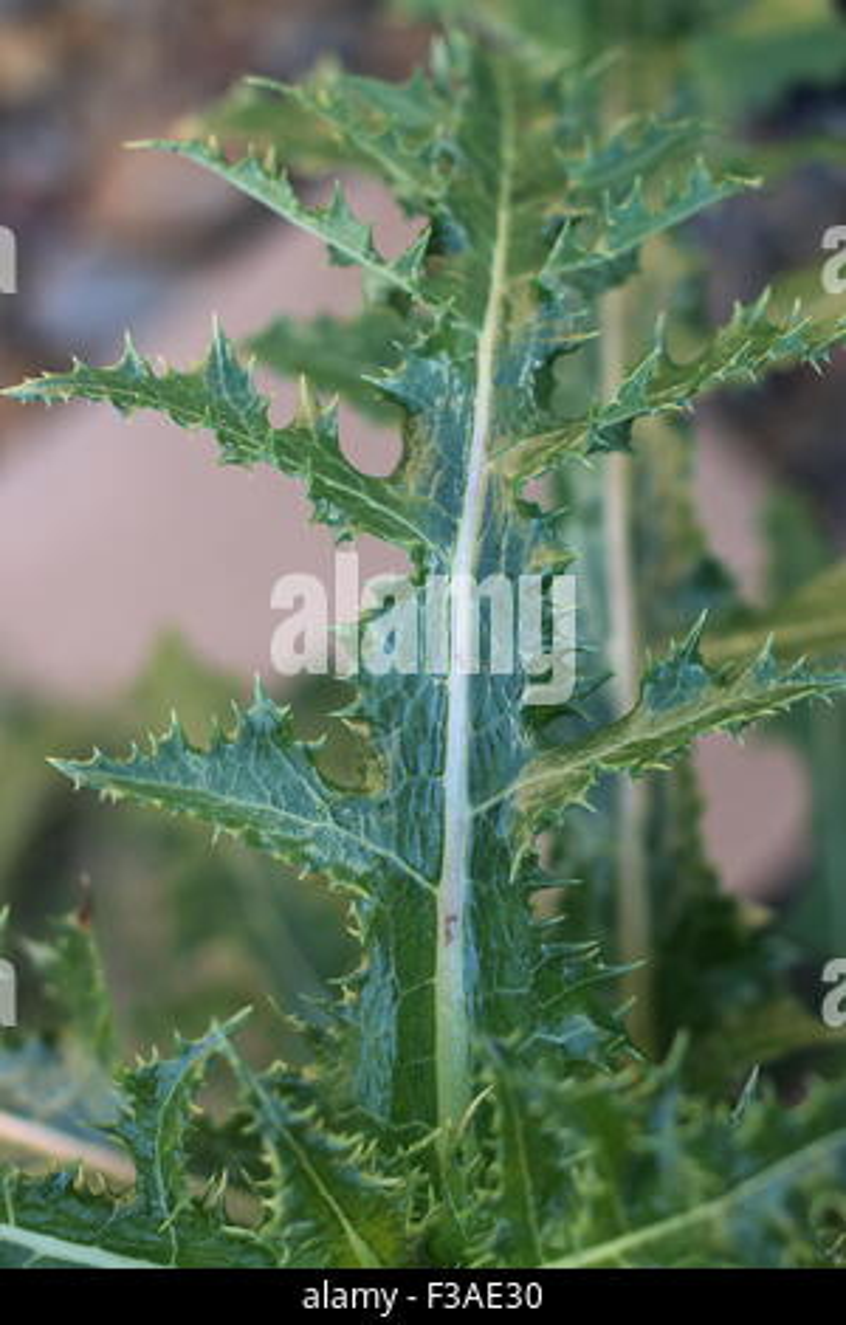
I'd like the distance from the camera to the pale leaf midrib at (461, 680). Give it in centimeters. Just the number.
36.7
